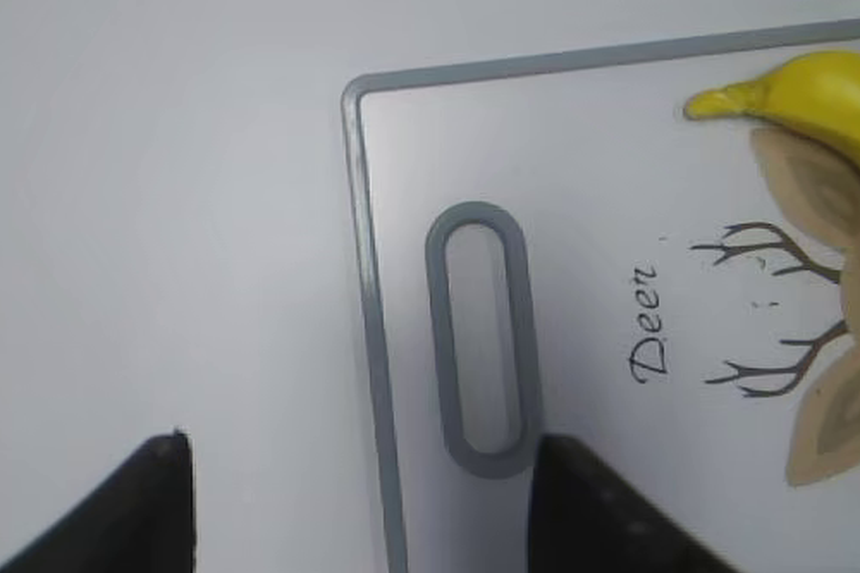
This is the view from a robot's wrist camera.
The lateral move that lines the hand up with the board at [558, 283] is 3.2 inches right.
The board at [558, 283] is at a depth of 13.5 inches.
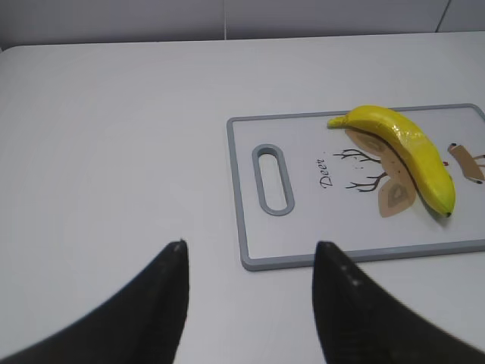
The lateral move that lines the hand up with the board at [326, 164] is 3.9 inches right.
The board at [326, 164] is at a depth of 18.5 inches.
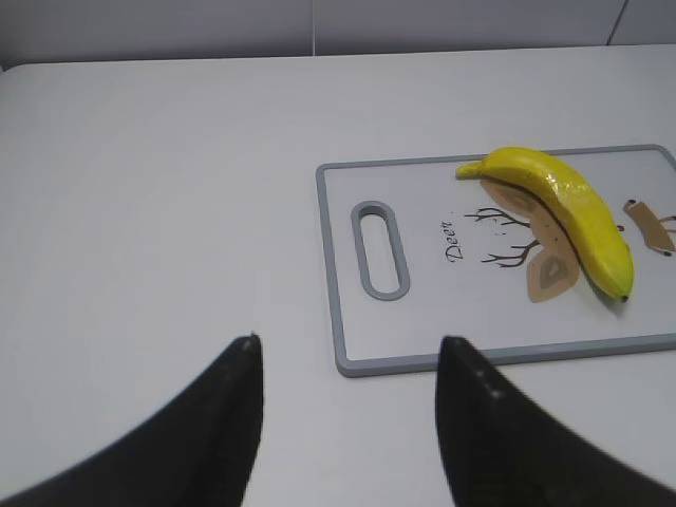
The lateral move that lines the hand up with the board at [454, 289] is 3.5 inches right.
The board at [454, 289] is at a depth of 16.8 inches.
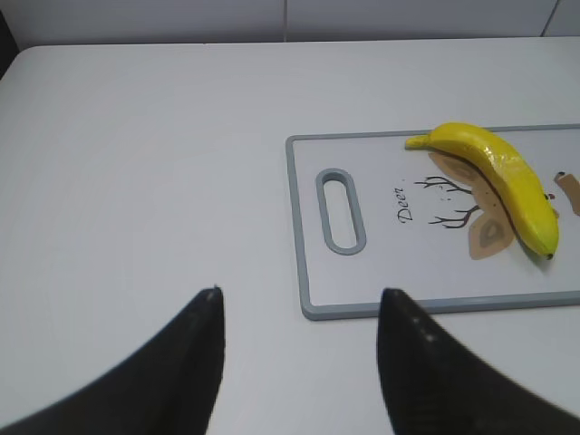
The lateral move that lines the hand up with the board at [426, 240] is 4.9 inches right.
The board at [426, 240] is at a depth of 16.8 inches.
